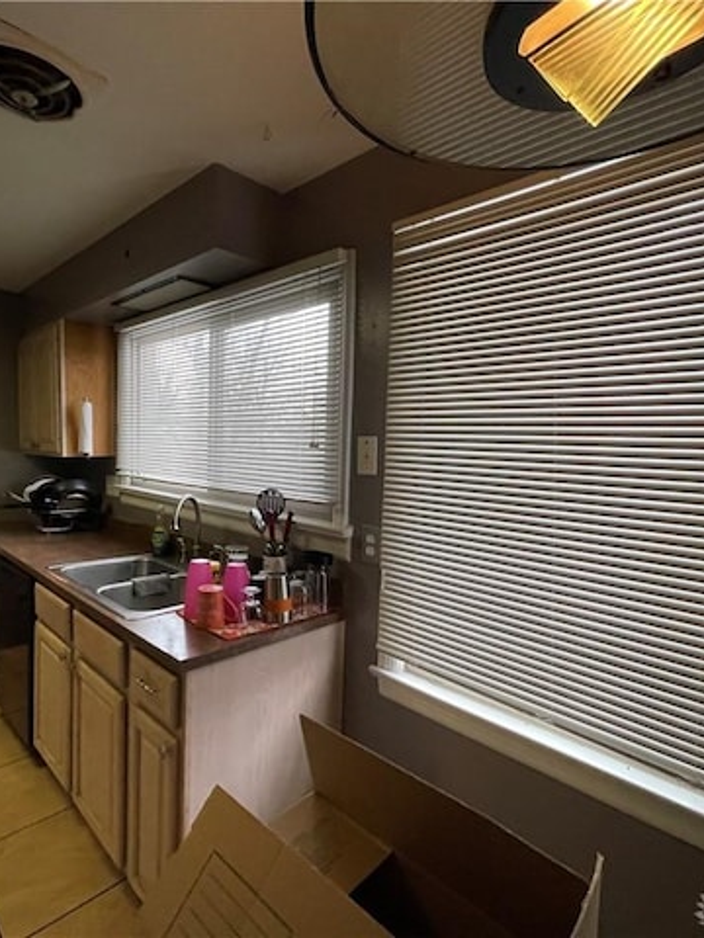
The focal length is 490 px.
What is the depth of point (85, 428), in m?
2.785
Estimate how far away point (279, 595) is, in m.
1.550
